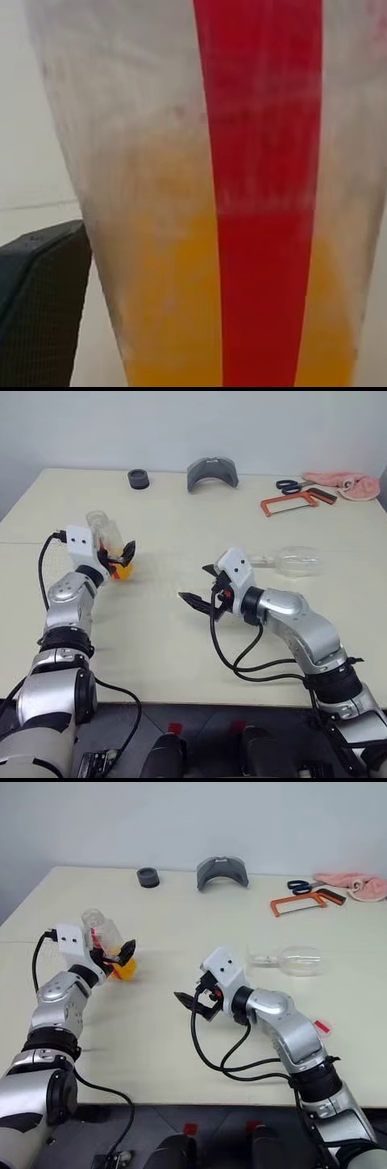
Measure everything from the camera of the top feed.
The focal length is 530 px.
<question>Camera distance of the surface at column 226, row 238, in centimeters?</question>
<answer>7.0 centimeters</answer>
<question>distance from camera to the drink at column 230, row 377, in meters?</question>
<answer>0.082 meters</answer>
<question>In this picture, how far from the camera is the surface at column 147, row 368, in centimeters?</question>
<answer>9.0 centimeters</answer>
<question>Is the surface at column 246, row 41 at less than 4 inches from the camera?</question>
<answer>Yes</answer>
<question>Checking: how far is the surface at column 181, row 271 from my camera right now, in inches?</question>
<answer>3.0 inches</answer>
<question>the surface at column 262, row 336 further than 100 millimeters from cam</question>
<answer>No</answer>
